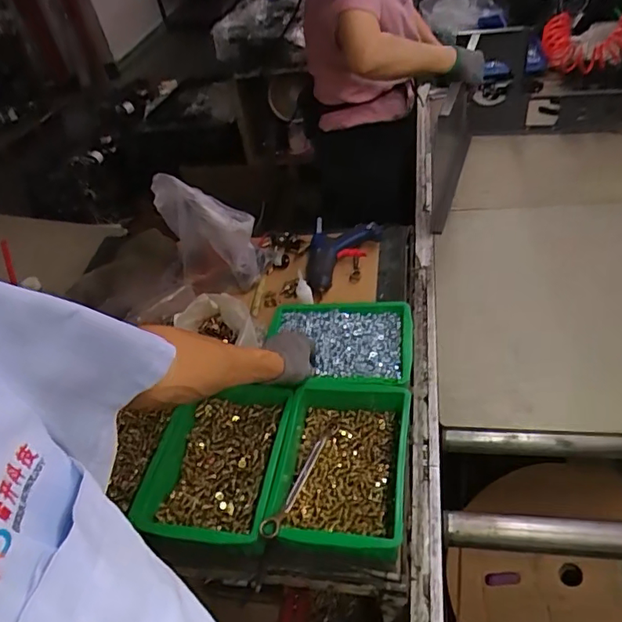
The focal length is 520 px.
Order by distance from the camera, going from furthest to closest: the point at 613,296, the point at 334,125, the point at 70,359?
the point at 334,125, the point at 613,296, the point at 70,359

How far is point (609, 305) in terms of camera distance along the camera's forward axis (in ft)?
3.35

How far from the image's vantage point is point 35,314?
0.32 metres

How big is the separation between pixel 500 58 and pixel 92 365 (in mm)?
1463

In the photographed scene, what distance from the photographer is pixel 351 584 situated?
67.6 centimetres

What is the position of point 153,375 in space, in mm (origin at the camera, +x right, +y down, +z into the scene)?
(-130, 53, 430)

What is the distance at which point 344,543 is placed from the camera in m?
0.64

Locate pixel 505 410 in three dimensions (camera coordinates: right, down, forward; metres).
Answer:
(0.308, 0.157, 0.824)

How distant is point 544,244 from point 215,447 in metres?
0.86

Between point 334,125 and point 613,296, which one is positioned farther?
point 334,125

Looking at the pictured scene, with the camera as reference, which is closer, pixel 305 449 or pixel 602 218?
pixel 305 449

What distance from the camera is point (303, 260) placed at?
1.13 metres

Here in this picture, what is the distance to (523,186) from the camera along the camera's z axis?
1237 mm

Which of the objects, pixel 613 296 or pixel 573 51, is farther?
pixel 573 51

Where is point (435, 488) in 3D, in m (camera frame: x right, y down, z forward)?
(0.182, 0.258, 0.758)

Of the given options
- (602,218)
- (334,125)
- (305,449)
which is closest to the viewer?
(305,449)

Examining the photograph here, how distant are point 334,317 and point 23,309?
64.9 cm

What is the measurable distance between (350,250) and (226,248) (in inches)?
10.42

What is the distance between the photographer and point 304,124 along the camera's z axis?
210.6cm

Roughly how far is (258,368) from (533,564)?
0.59 meters

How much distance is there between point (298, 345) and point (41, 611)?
59.0 cm

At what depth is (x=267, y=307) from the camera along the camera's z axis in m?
1.04

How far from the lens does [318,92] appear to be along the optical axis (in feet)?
4.66
